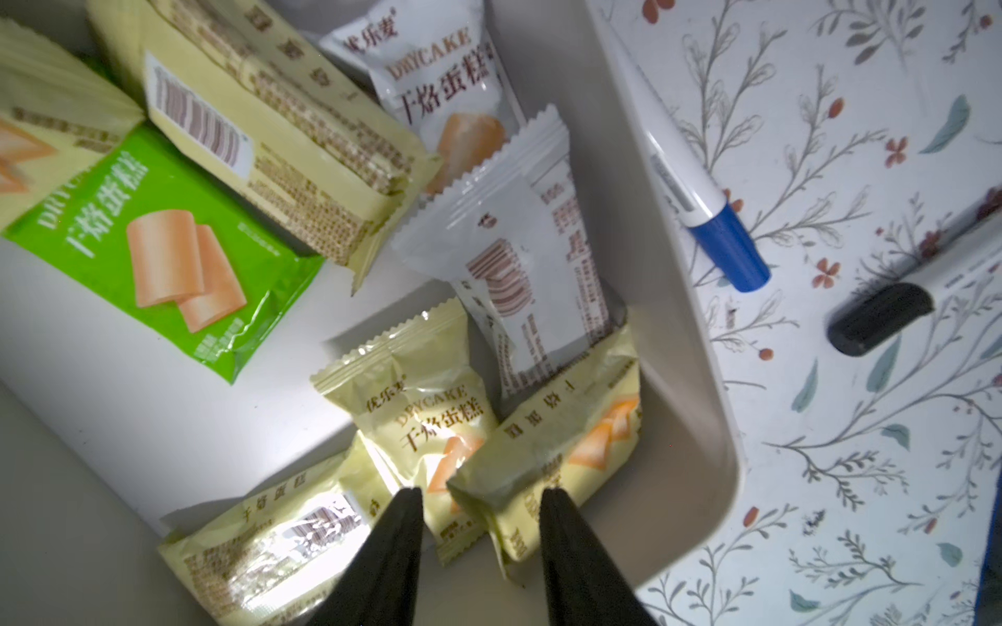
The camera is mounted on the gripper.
(1) Which side of the pale yellow cookie packet located at column 569, row 435 is the midpoint between the bright green cookie packet located at column 141, row 229 and the pale yellow cookie packet located at column 569, row 435, left or right?
Solution: left
(2) To stop the pale yellow cookie packet located at column 569, row 435 from being pushed sideways into the bright green cookie packet located at column 141, row 229, which side of the pale yellow cookie packet located at column 569, row 435 should a stopper go on, left or right, as the camera sees it?
Solution: left
(3) One statement says the top yellow packet located at column 248, row 98 is right of the image centre; another says it is left. Which should be accepted, the second or the first?
Solution: the second
